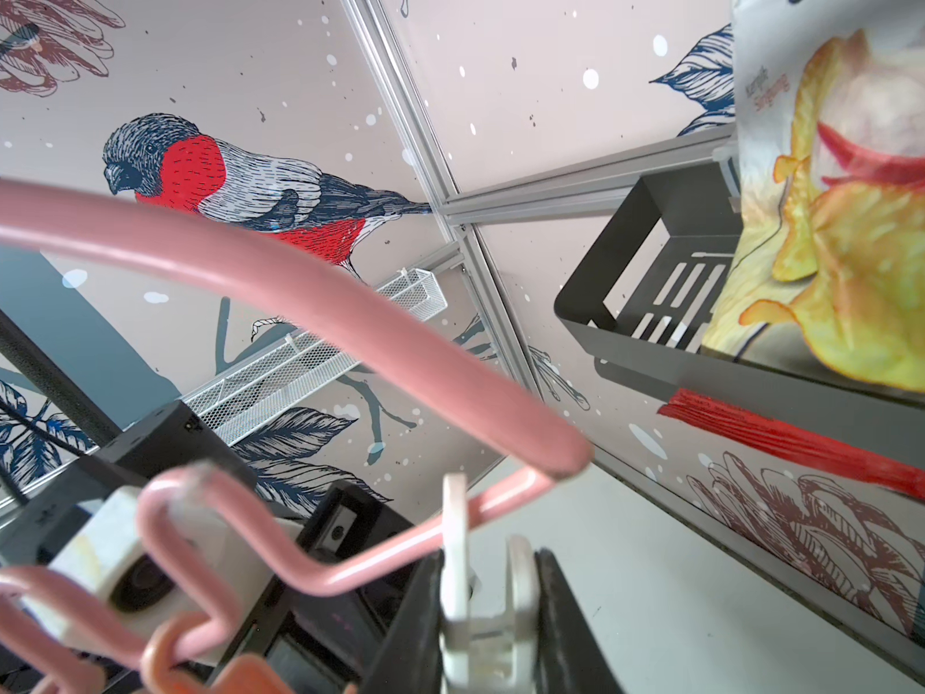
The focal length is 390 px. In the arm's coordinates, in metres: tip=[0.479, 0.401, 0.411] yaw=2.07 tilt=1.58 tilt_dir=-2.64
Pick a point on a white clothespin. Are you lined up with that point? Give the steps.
White clothespin: pixel (489, 646)
Going straight down, the gripper lands at: (488, 565)
Gap right in the image ≈ 0.002 m
Gap up in the image ≈ -0.019 m
Image right, in the arm's axes = (cos(yaw), sin(yaw)) = (cos(2.07), sin(2.07)) = (-0.479, 0.878)
Image up, in the arm's axes = (-sin(yaw), cos(yaw)) = (-0.878, -0.479)
Move = gap right × image right + gap up × image up = 0.002 × (-0.479, 0.878) + (-0.019) × (-0.878, -0.479) = (0.016, 0.011) m
Goal = tip + move = (0.479, 0.401) + (0.016, 0.011) = (0.495, 0.412) m
Distance to move = √(0.016² + 0.011²) = 0.019 m
Lined up (within 0.02 m)? 0.019 < 0.02, so yes
